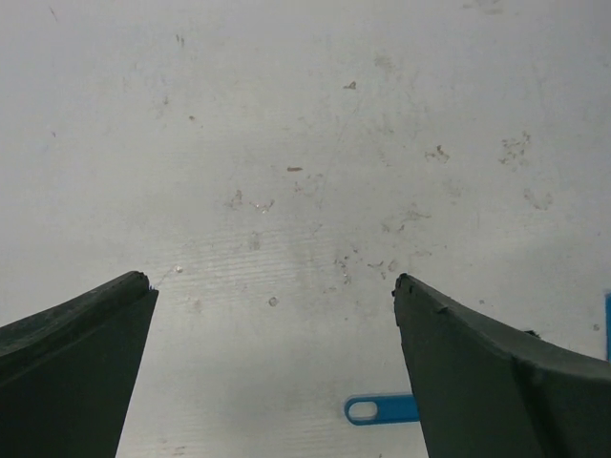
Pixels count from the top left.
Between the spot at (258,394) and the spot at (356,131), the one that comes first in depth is the spot at (258,394).
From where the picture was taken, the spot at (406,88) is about 37.1 cm away.
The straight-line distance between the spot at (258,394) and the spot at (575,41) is 42.3 cm.
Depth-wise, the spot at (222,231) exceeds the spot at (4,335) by 24.8 cm.
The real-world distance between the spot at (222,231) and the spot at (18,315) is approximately 16.8 cm.
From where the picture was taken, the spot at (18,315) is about 30.2 cm away.
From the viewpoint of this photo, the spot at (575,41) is 39.6 cm away.
